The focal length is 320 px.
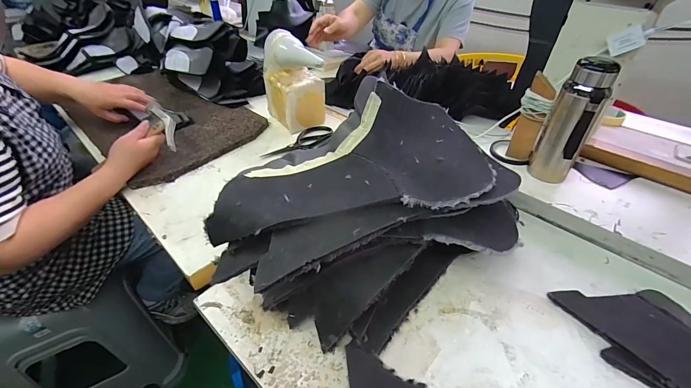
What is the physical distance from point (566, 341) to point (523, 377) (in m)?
0.09

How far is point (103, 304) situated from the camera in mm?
818

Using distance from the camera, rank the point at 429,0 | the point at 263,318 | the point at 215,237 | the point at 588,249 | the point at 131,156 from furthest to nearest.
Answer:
1. the point at 429,0
2. the point at 131,156
3. the point at 588,249
4. the point at 263,318
5. the point at 215,237

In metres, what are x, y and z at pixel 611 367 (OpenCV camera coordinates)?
(0.345, 0.225, 0.420)

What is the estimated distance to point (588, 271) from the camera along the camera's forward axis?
52.4 centimetres

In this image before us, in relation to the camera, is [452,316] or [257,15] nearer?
[452,316]

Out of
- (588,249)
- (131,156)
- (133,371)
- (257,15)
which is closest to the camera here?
(588,249)

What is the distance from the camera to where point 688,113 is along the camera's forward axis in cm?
69.9

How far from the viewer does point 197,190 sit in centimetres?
64.7

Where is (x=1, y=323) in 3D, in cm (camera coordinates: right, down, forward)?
(-74.5, 28.1, 70.2)

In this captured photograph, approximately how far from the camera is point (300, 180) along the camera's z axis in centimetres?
44.7

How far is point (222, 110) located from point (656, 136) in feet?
3.48

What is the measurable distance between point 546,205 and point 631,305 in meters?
0.19

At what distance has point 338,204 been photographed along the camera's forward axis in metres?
0.42

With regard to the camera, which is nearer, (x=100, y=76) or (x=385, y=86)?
(x=385, y=86)

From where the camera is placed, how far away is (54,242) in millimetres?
565

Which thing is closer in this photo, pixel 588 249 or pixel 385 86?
pixel 385 86

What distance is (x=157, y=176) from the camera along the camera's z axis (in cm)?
65.8

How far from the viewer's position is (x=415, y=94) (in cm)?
85.6

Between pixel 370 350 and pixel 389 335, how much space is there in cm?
3.5

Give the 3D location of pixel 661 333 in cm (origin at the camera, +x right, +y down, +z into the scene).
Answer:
(41.6, 18.3, 42.7)

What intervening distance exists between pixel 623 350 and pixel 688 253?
217 mm

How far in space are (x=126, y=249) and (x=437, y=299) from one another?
725 millimetres
